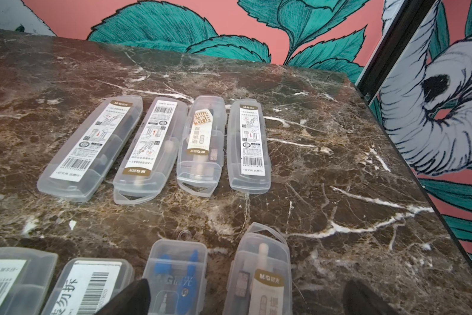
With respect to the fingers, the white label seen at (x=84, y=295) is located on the left.
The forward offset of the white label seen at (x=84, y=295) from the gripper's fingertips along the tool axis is 2cm.
